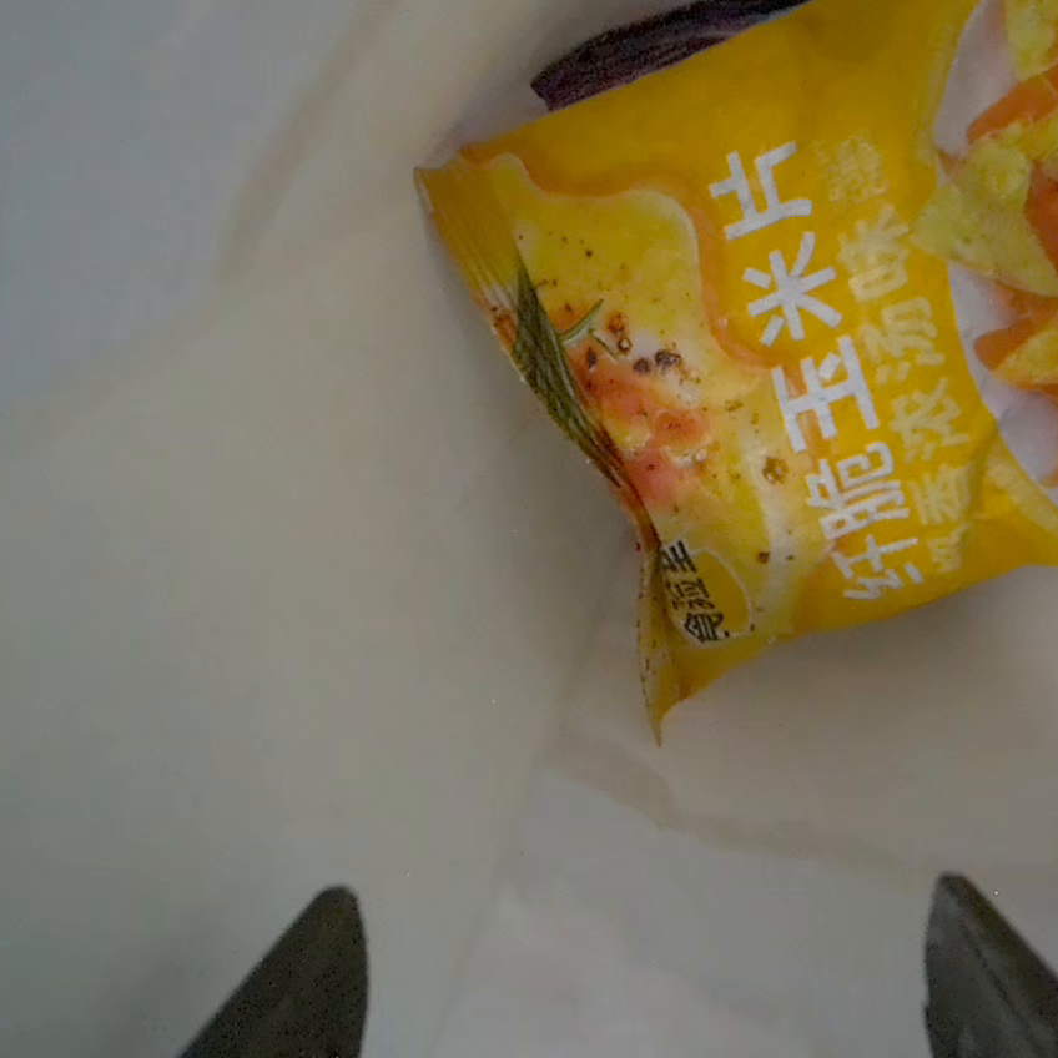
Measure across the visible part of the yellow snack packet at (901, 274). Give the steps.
True size ~ 10.3 cm
Opposite edges: (788, 12), (1027, 563)
Size in pixels = sqrt((1027 - 788)**2 + (563 - 12)**2) = 601 px
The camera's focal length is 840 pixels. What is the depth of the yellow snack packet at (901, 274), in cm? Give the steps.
Distance = focal length * true size / size in pixels = 840 * 10.3 / 601 = 14.4 cm
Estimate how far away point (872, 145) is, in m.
0.146
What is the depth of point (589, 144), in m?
0.155
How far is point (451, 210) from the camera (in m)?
0.170
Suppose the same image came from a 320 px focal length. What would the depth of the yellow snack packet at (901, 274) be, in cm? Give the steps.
Distance = focal length * true size / size in pixels = 320 * 10.3 / 601 = 5.5 cm
